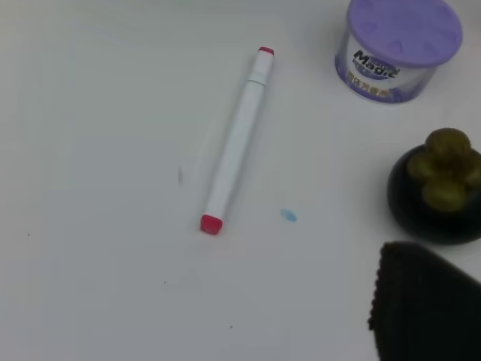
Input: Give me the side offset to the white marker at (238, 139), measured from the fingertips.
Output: That's 7.4 cm to the right.
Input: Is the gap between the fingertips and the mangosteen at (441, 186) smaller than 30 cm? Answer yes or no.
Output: no
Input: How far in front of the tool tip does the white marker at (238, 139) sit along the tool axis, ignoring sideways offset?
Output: Looks like 39.0 cm.
